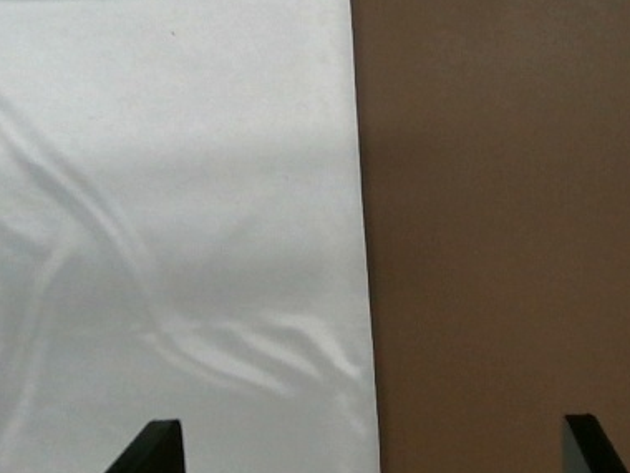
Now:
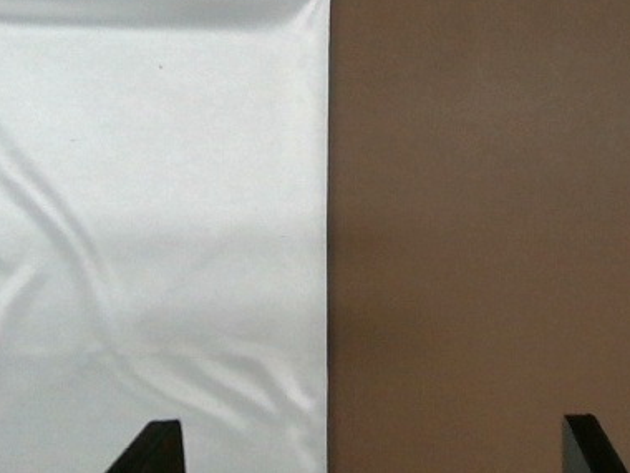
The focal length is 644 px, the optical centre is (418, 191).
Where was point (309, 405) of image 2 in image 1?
[356, 373]
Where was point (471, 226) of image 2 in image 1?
[513, 183]
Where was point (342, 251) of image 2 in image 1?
[379, 216]
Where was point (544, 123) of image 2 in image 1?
[587, 68]
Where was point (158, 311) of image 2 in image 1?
[196, 287]
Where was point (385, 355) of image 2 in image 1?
[430, 319]
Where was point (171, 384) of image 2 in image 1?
[216, 358]
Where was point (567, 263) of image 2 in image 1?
[616, 215]
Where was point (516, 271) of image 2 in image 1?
[562, 226]
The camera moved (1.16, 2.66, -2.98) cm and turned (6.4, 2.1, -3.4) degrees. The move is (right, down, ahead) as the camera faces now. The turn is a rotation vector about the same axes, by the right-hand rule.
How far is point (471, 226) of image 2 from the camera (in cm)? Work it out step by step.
Same point in image 1: (513, 183)
Lens distortion: small
Without the rotation = (513, 183) rotated by (-6.4, -2.1, 3.4) degrees = (488, 260)
Shift in y = 260 - 226 = 34 px
Pixels from centre = 260 - 191 = 69 px
Depth = (focal length * move down - pixels from centre * move ahead) / shift = (644 * 2.66 - 69 * (-2.98)) / 34 = (1713.04 - (-205.62)) / 34 = 1918.66 / 34 = 56.4 cm
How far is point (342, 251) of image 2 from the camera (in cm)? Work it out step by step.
Same point in image 1: (379, 216)
Lens distortion: small
Without the rotation = (379, 216) rotated by (-6.4, -2.1, 3.4) degrees = (351, 286)
Shift in y = 286 - 251 = 35 px
Pixels from centre = 286 - 191 = 95 px
Depth = (focal length * move down - pixels from centre * move ahead) / shift = (644 * 2.66 - 95 * (-2.98)) / 35 = (1713.04 - (-283.1)) / 35 = 1996.14 / 35 = 57.0 cm
